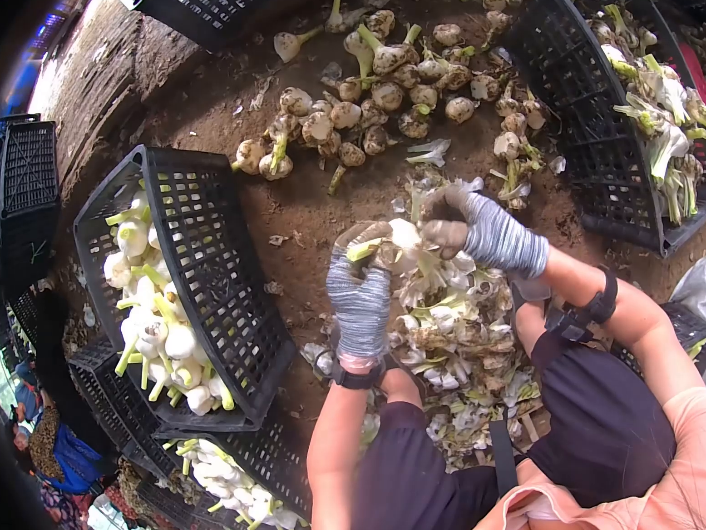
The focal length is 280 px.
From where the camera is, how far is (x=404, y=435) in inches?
12.68

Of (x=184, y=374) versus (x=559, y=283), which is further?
(x=184, y=374)

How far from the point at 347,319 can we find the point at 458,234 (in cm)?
13.9

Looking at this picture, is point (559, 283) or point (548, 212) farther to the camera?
point (548, 212)

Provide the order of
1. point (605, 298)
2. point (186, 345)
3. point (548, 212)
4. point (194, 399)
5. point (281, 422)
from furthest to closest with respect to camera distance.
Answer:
1. point (281, 422)
2. point (548, 212)
3. point (194, 399)
4. point (186, 345)
5. point (605, 298)

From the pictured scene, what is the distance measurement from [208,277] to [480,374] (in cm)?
53.8

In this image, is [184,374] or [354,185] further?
[354,185]

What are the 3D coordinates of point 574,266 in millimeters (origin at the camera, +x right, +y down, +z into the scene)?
(224, 0, 219)

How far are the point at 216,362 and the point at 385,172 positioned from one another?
1.318 feet

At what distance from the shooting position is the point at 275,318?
54.3 centimetres

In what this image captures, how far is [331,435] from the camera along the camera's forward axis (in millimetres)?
304

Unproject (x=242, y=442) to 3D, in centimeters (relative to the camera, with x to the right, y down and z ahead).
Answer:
(-24.7, 36.3, 46.8)

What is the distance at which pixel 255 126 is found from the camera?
47.2cm

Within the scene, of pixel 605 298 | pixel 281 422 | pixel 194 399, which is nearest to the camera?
pixel 605 298

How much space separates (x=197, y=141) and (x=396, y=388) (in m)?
0.64

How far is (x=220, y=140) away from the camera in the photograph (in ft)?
1.61

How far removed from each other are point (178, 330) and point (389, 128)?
45.3 cm

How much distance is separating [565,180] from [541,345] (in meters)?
0.32

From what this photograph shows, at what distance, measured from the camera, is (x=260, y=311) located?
506mm

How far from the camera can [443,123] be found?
1.369ft

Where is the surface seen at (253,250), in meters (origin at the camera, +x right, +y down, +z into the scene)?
(-0.193, -0.028, 0.517)

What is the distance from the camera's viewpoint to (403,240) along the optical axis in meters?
0.29

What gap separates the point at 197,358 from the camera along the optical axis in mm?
368
